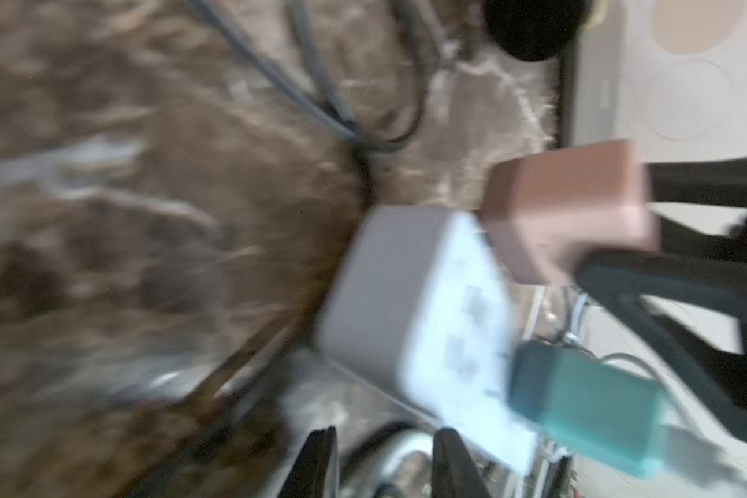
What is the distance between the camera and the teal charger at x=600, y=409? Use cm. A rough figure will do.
12 centimeters
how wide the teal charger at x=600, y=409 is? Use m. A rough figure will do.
0.03 meters
